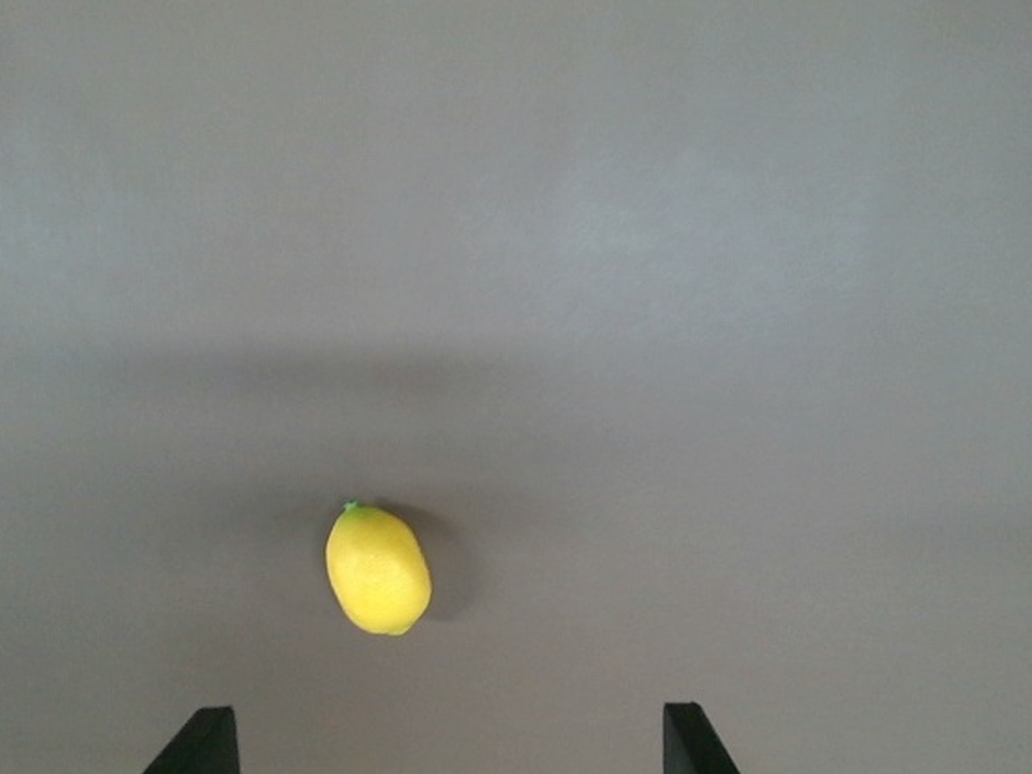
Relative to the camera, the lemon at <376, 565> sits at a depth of 17.8 inches.
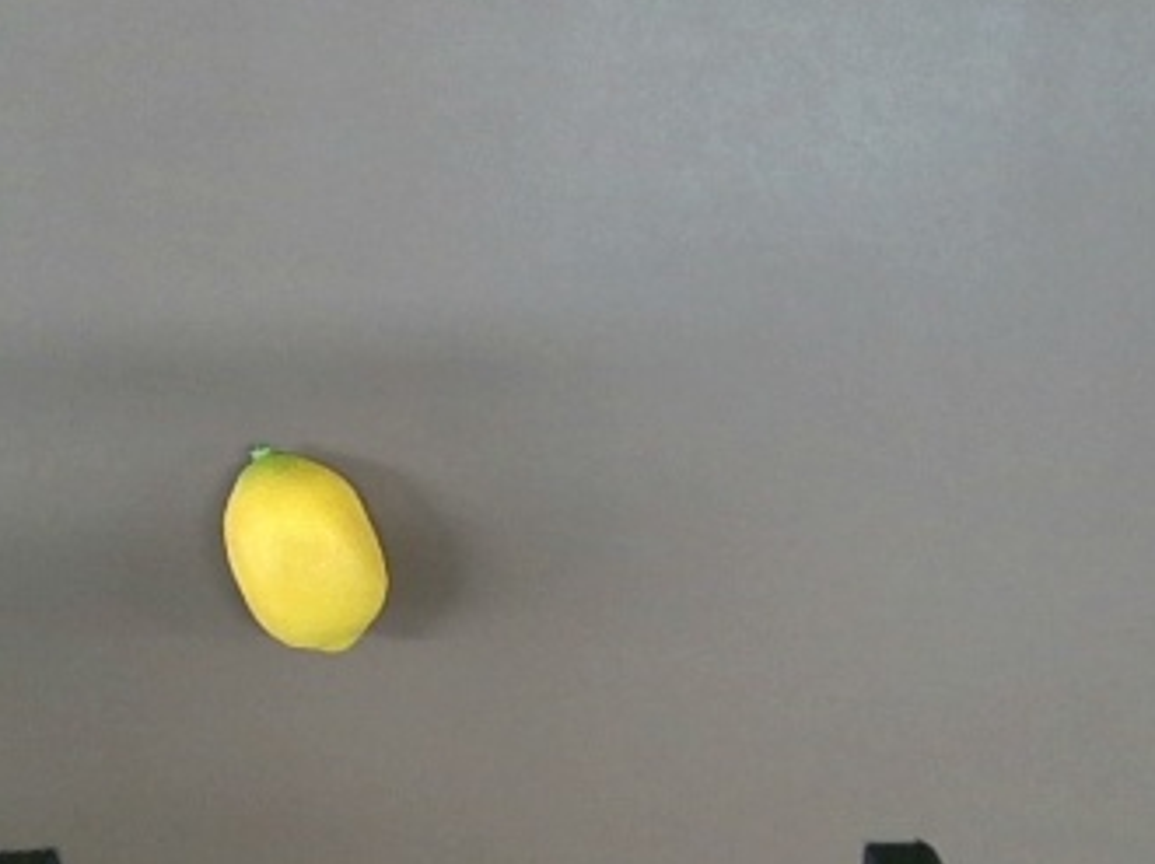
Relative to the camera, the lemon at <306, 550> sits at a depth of 21.7 inches.
